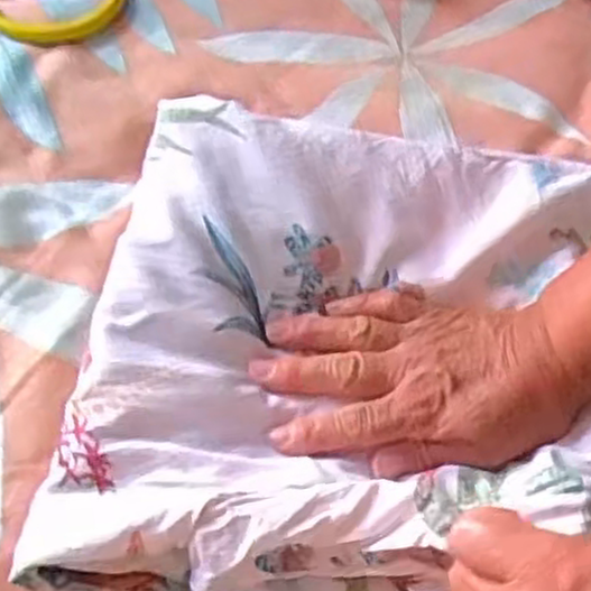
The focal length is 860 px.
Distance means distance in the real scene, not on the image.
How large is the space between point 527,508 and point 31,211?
310 mm

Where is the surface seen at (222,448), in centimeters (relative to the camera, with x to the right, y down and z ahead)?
(-3.5, 7.6, 42.7)

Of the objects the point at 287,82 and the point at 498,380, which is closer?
the point at 498,380

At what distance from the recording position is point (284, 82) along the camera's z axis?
1.788ft

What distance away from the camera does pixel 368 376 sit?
1.429 ft

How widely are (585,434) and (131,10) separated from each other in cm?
37.7

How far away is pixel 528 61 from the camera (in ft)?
1.79

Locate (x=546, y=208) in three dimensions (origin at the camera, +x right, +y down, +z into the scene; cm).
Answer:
(13.7, -4.7, 46.7)

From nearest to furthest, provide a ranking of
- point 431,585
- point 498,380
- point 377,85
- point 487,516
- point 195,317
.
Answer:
point 487,516 → point 431,585 → point 498,380 → point 195,317 → point 377,85

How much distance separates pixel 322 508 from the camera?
363 millimetres

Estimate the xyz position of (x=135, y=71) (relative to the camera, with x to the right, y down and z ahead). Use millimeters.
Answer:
(-96, -134, 549)

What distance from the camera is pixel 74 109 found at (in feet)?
1.76

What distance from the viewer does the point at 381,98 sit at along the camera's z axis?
536 mm

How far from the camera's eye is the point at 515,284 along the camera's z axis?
0.47m

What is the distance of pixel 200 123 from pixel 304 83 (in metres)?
0.09

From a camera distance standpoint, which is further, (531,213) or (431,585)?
(531,213)

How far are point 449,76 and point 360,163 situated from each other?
10.8cm

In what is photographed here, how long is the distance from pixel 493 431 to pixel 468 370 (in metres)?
0.03

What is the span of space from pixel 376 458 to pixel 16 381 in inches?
7.45

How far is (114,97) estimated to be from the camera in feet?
1.78

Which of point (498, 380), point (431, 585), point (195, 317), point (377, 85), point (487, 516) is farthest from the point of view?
point (377, 85)

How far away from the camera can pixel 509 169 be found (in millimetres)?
488

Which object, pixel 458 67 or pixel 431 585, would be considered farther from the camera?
pixel 458 67
